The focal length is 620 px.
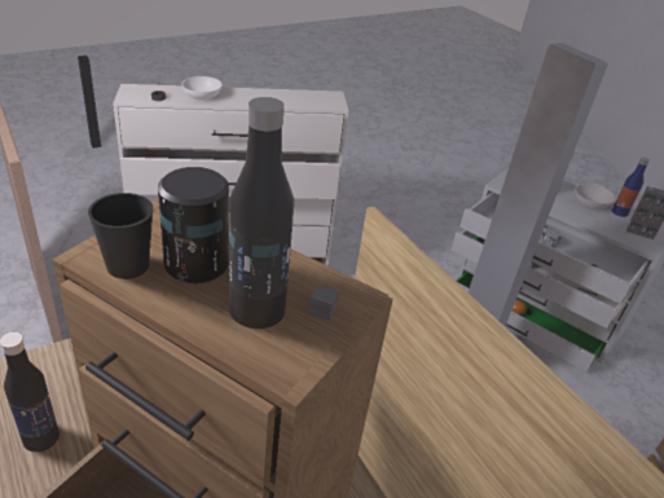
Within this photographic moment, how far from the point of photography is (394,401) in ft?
4.934

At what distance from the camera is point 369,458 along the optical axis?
169.2 cm

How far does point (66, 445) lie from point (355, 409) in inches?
21.20

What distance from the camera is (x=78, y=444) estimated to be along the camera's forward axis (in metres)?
0.985

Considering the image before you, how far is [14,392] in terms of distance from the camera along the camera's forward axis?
87.9 centimetres

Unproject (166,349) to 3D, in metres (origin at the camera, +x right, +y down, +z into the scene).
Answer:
(-0.168, 0.103, 0.614)

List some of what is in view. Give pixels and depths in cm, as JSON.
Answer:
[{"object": "can", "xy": [194, 224], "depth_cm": 62.3}, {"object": "bottle", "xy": [27, 397], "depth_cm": 88.7}, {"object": "cup", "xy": [123, 241], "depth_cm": 62.9}]

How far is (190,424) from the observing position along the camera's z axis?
61.4cm

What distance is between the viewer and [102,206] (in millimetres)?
657

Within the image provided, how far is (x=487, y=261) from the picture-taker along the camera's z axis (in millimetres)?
2208

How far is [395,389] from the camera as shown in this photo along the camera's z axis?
1.486m

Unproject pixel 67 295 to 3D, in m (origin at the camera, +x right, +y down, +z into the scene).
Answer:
(-0.299, 0.053, 0.677)

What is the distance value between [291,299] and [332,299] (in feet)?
0.169
